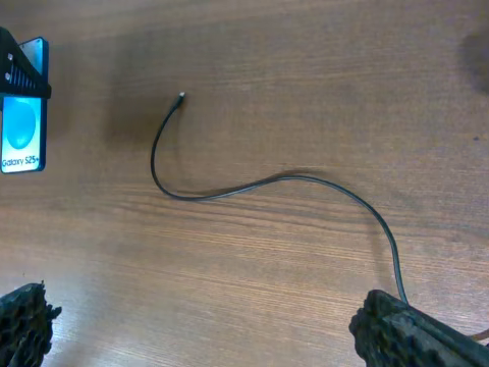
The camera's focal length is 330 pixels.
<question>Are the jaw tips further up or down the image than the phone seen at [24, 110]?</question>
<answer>down</answer>
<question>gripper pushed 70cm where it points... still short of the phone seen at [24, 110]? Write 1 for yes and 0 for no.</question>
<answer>0</answer>
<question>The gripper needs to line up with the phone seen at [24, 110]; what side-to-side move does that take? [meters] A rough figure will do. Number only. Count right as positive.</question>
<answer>-0.22</answer>
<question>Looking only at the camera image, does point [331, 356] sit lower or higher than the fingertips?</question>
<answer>lower</answer>
